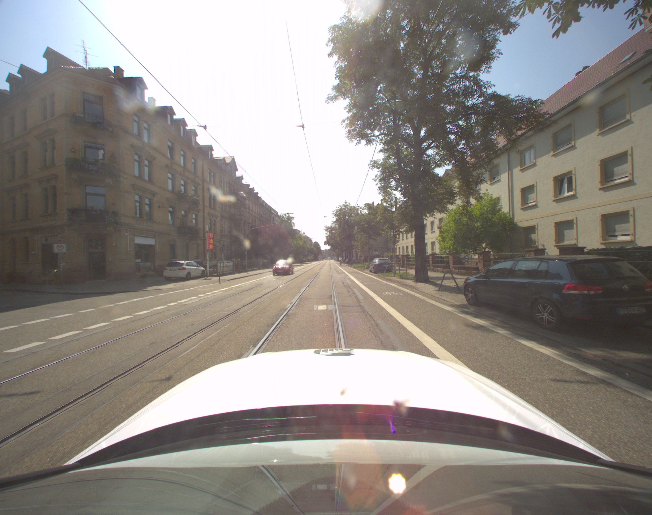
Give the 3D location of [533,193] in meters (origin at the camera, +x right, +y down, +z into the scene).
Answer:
(15.13, -4.60, 18.18)

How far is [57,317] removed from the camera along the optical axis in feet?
23.5

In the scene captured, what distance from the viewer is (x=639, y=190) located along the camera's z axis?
11.8m

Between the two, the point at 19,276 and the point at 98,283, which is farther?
the point at 19,276

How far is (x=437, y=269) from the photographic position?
67.4ft

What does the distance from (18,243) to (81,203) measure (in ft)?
33.9

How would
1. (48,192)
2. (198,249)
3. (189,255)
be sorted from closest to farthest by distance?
(48,192), (189,255), (198,249)

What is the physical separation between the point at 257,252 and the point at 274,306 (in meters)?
51.4

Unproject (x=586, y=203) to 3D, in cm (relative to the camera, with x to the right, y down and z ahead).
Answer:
(1501, -304, 1429)

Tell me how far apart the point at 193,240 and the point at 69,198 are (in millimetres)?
12033

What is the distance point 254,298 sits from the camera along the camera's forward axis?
966 centimetres

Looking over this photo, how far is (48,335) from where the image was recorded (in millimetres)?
5226

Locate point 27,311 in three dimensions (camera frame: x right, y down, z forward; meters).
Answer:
(-10.62, 1.91, 8.53)

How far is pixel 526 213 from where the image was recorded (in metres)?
18.7

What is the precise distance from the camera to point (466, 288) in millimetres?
7732

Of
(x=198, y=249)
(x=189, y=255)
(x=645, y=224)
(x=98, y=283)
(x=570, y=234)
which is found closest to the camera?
(x=645, y=224)

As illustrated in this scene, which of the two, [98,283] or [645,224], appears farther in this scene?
[98,283]

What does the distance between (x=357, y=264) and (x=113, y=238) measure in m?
32.6

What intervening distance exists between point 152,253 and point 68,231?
6.07 m

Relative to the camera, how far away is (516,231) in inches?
778

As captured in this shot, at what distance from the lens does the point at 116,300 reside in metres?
10.2

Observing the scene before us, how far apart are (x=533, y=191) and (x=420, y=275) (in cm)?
1308
